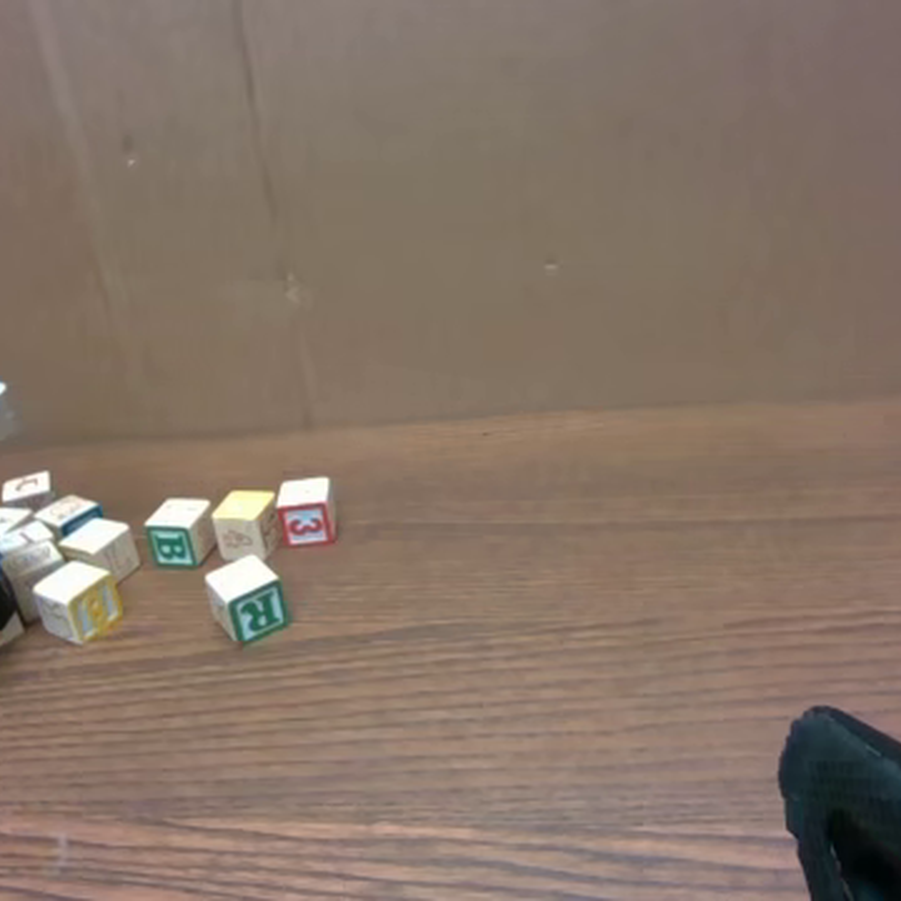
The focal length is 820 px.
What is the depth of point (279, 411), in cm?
65.3
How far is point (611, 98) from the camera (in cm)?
52.6
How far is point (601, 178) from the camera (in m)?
0.547
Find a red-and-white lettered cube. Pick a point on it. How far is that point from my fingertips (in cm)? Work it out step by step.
Where the fingertips would meet: at (394, 745), depth ≈ 9.5 cm
Red-and-white lettered cube: at (306, 504), depth ≈ 48.1 cm
Ahead = object depth − fingertip depth = 48.1 − 9.5 = 38.6 cm
Right of the fingertips ≈ -5.3 cm
Down from the fingertips ≈ -0.1 cm
Straight-line distance = √(ahead² + right² + down²) = √(38.6² + (-5.3)² + (-0.1)²) = 39.0 cm
